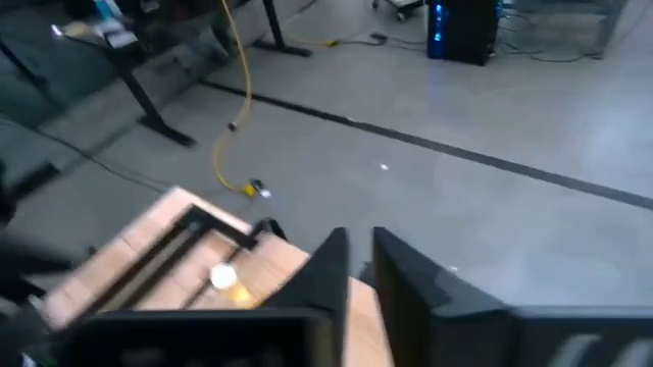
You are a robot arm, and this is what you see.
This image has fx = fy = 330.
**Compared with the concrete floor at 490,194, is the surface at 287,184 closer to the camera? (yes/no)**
no

